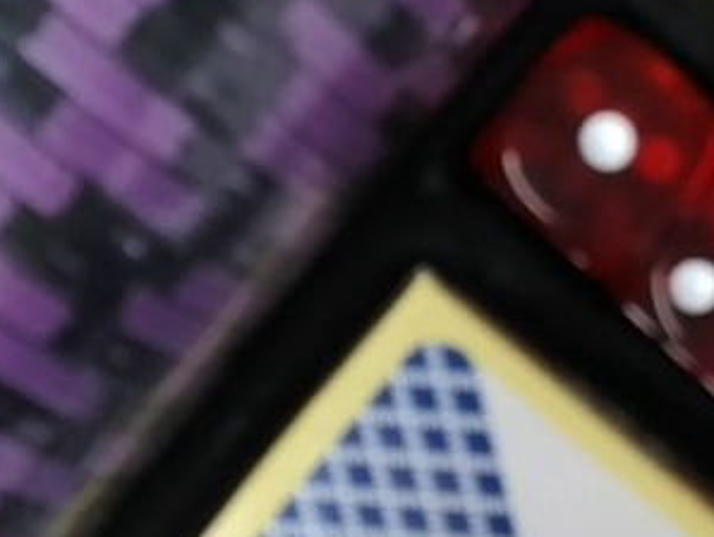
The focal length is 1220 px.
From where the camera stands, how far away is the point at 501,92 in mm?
94

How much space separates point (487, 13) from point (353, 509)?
0.122 ft

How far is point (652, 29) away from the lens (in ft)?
0.305

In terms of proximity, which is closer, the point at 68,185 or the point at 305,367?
the point at 68,185

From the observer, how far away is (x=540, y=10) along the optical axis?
0.306 ft

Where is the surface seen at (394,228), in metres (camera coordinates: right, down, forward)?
(0.003, -0.003, 0.095)

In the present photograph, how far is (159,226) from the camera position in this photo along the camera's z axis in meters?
0.076

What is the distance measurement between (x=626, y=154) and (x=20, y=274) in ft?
0.149

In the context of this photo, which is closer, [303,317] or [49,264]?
[49,264]

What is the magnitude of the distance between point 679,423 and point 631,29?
0.102ft

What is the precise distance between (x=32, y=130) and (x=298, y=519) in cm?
3.5

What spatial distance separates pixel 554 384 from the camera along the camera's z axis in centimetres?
8.8

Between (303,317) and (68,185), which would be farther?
(303,317)

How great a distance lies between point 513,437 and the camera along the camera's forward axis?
3.48 inches

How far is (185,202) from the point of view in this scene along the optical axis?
0.250 feet

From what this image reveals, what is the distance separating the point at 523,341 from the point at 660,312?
11mm

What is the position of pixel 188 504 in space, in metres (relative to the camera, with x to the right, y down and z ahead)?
(-0.014, 0.019, 0.096)

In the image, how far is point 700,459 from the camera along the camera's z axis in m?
0.094

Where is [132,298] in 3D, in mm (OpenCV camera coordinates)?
(-14, 2, 78)

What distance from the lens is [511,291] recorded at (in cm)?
9.4

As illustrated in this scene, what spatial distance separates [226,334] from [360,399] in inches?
0.45
